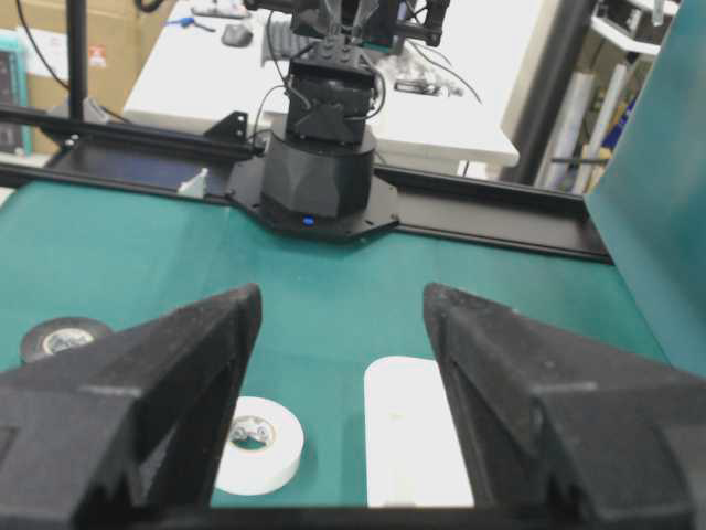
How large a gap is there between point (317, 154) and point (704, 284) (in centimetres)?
40.2

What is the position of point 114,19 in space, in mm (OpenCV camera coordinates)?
(-688, -753, 2104)

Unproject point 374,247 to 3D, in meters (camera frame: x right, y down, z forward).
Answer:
(0.030, -0.032, 0.817)

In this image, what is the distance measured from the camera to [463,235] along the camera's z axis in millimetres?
880

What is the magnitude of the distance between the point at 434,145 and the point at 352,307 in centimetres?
57.5

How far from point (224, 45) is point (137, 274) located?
91.2 centimetres

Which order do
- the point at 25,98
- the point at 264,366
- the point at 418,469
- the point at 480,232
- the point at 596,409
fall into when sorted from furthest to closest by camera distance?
the point at 25,98, the point at 480,232, the point at 264,366, the point at 418,469, the point at 596,409

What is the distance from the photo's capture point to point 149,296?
25.87 inches

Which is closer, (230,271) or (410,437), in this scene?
(410,437)

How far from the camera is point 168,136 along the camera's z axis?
0.958 metres

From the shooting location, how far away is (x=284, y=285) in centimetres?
71.4

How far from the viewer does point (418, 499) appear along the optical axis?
19.65 inches

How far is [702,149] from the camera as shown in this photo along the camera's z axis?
69.7 cm

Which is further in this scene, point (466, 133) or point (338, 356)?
point (466, 133)

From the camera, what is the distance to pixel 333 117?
753 mm

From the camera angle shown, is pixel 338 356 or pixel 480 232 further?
pixel 480 232

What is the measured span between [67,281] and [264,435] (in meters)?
0.263

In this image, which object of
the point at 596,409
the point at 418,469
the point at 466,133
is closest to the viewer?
the point at 596,409

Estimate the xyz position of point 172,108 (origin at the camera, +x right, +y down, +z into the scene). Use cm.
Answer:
(-26.9, -25.5, 109.6)

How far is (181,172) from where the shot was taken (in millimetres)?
902

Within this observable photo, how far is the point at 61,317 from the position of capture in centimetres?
60.8

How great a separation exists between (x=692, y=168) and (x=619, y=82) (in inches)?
65.15

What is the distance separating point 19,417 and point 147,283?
61.6cm
